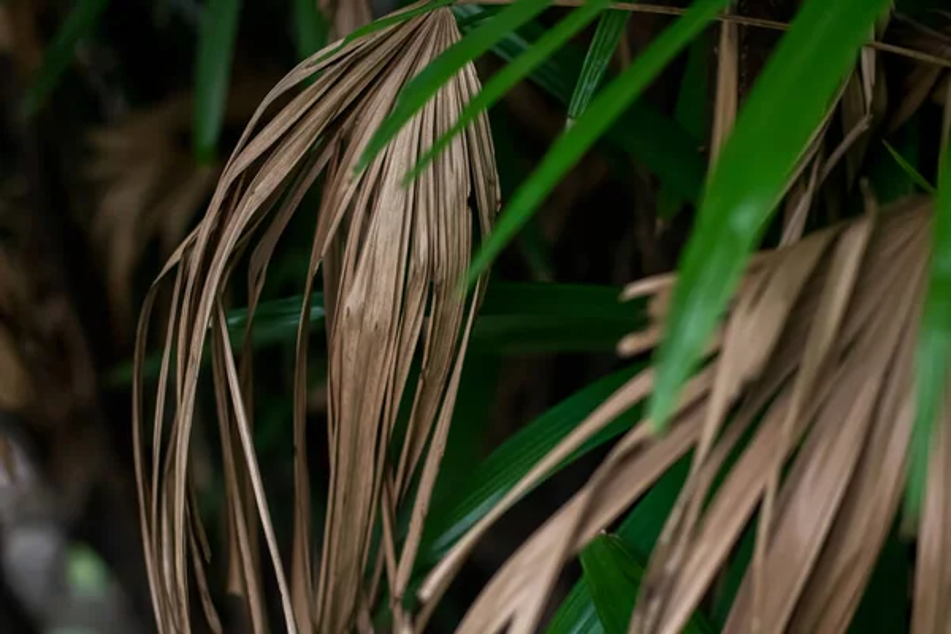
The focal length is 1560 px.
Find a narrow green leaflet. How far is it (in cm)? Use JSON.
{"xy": [520, 463], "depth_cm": 92.6}
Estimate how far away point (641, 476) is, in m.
0.749
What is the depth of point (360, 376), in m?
0.852
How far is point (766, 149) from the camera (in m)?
0.648
